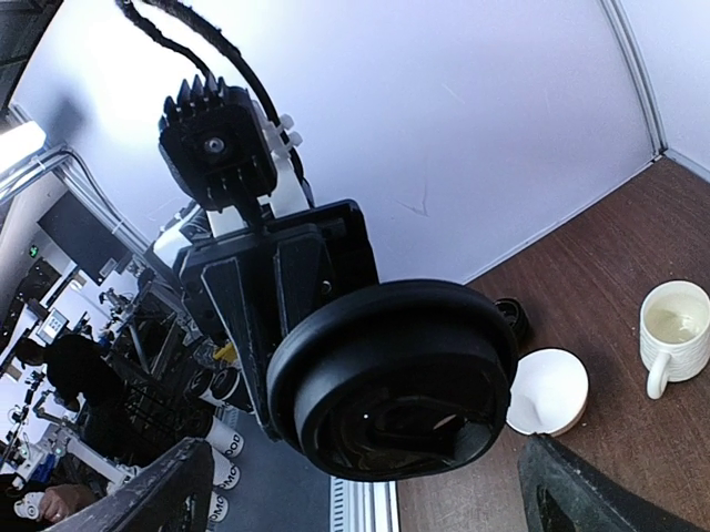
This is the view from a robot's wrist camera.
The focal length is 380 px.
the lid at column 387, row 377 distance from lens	4.0 in
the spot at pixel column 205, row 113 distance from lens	4.5 in
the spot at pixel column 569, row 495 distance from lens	2.7 in
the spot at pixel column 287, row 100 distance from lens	22.8 in
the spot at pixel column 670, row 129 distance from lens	21.0 in
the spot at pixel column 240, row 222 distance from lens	7.3 in
